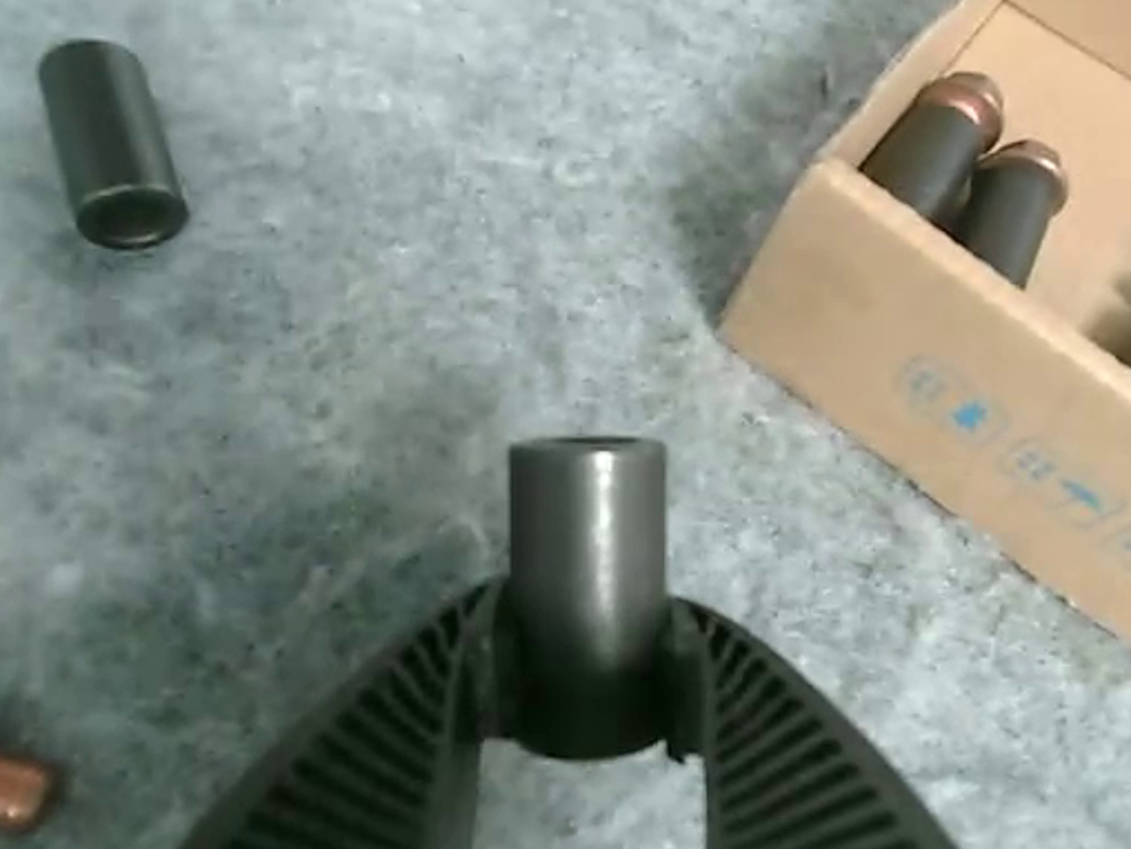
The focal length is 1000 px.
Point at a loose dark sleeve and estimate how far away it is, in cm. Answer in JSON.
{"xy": [114, 143], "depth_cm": 17.0}
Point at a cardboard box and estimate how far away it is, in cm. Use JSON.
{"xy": [1018, 430], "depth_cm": 16.5}
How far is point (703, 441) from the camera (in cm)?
18.6
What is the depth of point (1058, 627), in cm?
18.6
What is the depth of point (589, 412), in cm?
18.3
